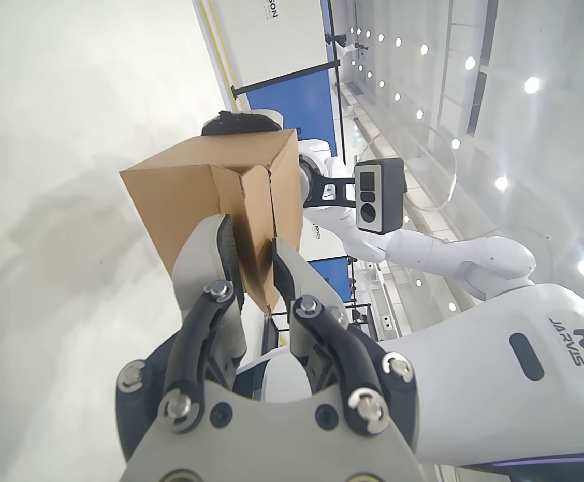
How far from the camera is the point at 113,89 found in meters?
0.22

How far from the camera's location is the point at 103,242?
0.622 ft

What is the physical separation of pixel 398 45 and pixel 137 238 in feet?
24.75

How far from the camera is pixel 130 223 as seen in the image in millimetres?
223

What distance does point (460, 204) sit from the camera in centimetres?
550.3

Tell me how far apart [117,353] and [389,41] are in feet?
26.08

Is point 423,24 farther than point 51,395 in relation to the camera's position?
Yes

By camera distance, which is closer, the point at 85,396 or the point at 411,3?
the point at 85,396

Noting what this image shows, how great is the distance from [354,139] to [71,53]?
7006 mm

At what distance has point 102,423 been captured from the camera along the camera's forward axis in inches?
6.44

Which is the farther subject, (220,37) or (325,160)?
(220,37)

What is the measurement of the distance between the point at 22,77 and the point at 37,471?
9.50 inches

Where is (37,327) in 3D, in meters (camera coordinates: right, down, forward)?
(-0.153, 0.052, 0.130)

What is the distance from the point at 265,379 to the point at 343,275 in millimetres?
4083

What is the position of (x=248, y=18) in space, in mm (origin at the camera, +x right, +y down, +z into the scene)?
(-405, -2119, 2242)

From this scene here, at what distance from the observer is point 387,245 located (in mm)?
549

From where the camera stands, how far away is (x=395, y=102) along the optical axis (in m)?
6.34

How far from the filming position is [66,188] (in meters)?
0.16

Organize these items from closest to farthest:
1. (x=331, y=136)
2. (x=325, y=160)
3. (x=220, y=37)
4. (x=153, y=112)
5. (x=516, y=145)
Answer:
(x=153, y=112)
(x=325, y=160)
(x=220, y=37)
(x=331, y=136)
(x=516, y=145)

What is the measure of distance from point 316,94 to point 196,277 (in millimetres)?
3022

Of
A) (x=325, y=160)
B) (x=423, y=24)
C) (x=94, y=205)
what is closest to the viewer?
(x=94, y=205)

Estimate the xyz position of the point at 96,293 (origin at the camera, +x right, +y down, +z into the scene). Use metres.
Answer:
(-0.150, 0.040, 0.177)

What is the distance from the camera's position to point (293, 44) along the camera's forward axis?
2.35 metres
